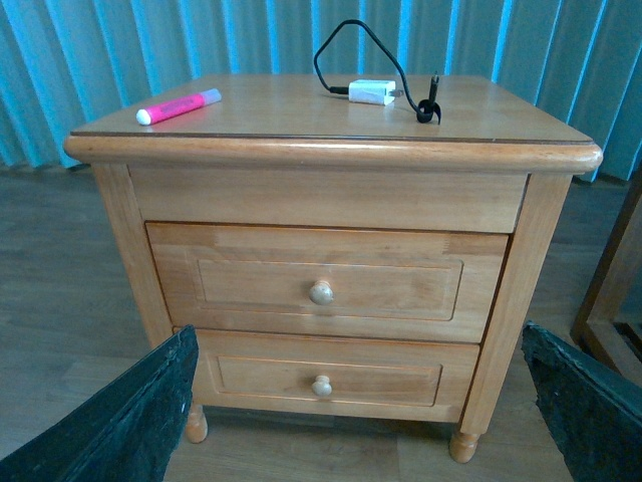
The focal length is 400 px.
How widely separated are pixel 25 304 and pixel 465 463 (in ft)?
3.165

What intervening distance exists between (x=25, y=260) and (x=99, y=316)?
0.370 metres

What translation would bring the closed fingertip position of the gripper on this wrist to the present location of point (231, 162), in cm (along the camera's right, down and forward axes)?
(-8.5, -9.4, 24.1)

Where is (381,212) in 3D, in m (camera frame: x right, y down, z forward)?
(0.056, -0.031, 0.374)

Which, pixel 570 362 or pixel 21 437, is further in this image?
pixel 21 437

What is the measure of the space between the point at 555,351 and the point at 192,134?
0.324 m

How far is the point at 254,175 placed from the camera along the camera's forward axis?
0.355m

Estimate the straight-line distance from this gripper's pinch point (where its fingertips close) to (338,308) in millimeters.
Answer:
342

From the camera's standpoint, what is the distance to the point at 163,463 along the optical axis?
0.272ft

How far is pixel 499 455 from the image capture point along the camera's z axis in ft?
1.965

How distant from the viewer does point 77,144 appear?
0.339m

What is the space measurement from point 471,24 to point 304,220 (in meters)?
1.122

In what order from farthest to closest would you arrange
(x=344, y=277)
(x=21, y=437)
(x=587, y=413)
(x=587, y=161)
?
(x=21, y=437)
(x=344, y=277)
(x=587, y=161)
(x=587, y=413)

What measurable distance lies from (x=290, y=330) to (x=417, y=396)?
196 mm

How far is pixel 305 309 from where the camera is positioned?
0.442 m

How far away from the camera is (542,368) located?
0.302 feet

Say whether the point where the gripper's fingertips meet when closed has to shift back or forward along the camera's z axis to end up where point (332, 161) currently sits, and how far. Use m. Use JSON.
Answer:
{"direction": "forward", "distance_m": 0.236}

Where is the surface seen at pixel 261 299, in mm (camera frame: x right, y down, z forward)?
(-66, 59, 438)

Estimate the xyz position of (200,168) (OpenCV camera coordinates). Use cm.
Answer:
(-10.7, -6.9, 35.3)

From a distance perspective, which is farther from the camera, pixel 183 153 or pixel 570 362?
pixel 183 153

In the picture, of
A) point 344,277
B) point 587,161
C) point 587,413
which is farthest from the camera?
point 344,277

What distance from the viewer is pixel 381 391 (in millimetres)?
513

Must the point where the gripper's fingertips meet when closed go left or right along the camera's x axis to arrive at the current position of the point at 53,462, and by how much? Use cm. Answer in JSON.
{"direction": "left", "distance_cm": 4.7}

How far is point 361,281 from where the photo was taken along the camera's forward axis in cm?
41.8

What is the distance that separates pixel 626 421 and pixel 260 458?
2.038 feet

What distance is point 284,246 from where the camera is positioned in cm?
39.9
